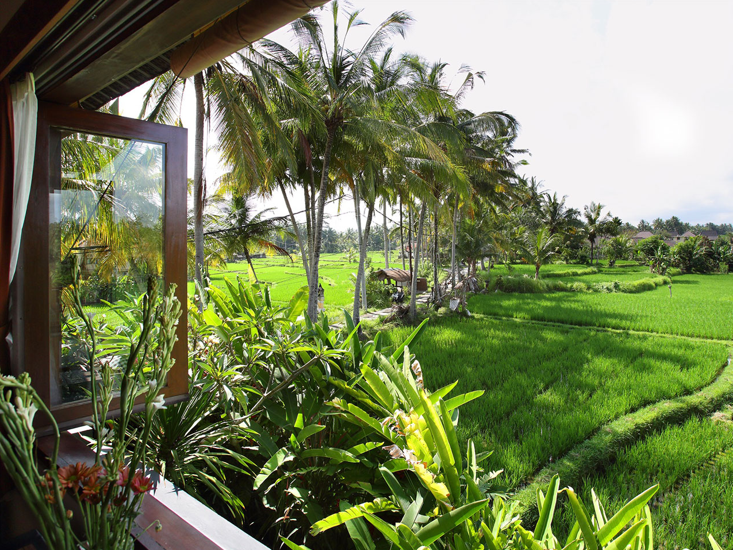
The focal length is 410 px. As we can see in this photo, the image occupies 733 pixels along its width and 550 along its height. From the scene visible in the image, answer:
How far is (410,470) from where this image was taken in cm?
147

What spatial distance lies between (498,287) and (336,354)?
17452mm

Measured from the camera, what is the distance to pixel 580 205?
33864 millimetres

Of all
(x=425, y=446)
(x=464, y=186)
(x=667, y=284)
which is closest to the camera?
(x=425, y=446)

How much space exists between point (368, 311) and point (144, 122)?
11.5 m

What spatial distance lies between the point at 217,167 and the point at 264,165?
133 centimetres

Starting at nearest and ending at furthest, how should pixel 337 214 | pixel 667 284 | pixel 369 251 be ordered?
pixel 337 214 < pixel 667 284 < pixel 369 251

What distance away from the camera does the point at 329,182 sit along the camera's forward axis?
9.81m

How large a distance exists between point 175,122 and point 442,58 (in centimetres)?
896

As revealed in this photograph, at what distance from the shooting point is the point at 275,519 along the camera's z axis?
1727mm

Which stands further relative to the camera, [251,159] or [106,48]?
[251,159]

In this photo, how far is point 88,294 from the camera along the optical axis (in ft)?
6.69

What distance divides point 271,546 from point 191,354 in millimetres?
1072

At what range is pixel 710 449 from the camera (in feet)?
12.3

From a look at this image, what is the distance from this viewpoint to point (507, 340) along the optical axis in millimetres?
8089

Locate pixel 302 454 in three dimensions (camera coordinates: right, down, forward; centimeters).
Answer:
(-25, 71, 161)

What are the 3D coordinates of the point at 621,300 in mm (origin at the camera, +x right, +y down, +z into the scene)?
(8915, 875, 14243)

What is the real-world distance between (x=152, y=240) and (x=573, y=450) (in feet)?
12.6

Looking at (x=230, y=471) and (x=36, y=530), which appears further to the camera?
(x=230, y=471)

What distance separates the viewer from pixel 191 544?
3.71 ft

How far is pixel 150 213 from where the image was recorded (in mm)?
2139

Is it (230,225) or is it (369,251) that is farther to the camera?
(369,251)

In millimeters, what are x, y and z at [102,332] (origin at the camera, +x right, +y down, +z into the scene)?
(-1338, 290, 2106)
